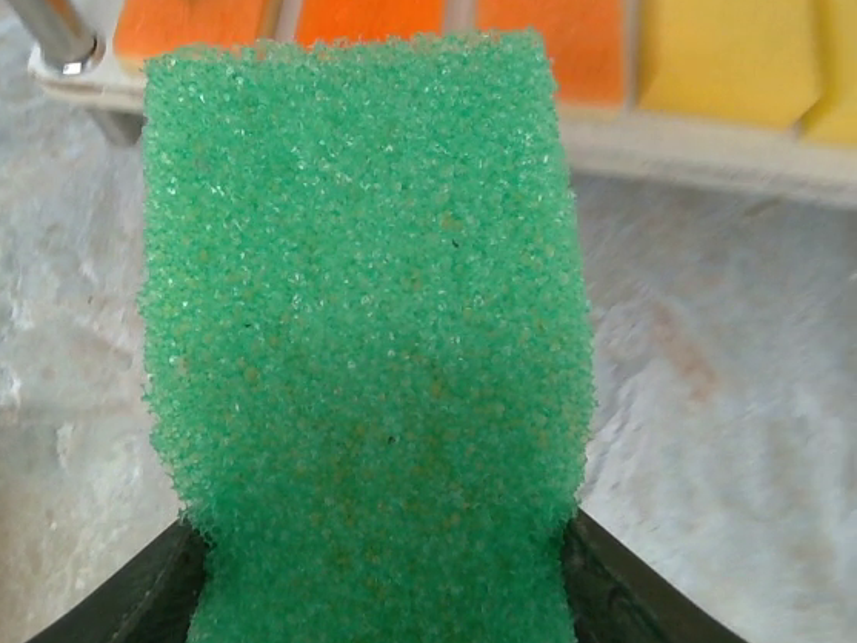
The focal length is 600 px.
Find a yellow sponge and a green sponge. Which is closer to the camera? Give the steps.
Yellow sponge: pixel (728, 25), depth ≈ 27.1 cm
Green sponge: pixel (370, 394), depth ≈ 9.8 cm
Depths: 9.8 < 27.1
Closer: green sponge
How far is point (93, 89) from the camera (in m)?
0.291
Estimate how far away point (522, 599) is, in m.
0.095
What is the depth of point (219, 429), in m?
0.097
